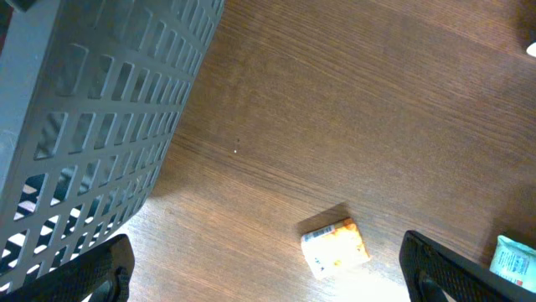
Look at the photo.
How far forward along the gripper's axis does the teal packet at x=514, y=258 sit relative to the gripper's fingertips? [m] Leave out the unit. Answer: 0.171
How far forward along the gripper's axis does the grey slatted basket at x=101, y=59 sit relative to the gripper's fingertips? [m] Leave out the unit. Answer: 0.090
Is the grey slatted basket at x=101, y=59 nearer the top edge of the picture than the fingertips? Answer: yes
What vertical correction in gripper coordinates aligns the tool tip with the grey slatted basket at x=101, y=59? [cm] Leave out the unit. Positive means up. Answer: 5.2
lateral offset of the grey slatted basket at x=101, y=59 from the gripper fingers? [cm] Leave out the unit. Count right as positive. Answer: -9.4
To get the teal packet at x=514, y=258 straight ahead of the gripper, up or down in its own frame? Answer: down
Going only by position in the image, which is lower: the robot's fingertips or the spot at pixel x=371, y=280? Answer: the spot at pixel x=371, y=280
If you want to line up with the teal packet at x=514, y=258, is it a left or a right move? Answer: right
